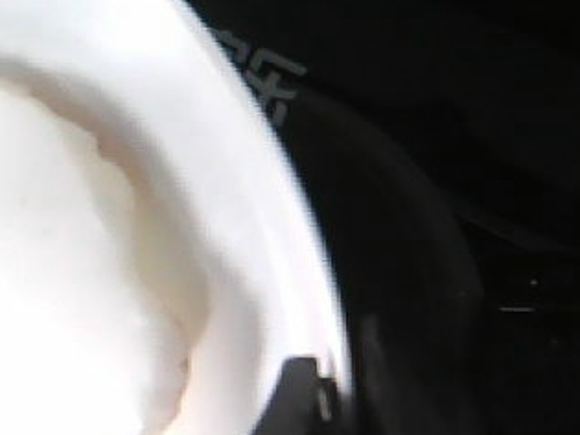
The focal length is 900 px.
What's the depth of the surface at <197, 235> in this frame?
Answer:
0.132 m
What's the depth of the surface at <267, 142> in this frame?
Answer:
0.124 m
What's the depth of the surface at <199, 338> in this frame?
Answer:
0.134 m
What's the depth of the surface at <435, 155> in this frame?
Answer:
0.194 m
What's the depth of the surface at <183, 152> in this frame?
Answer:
0.131 m
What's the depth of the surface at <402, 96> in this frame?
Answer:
0.196 m
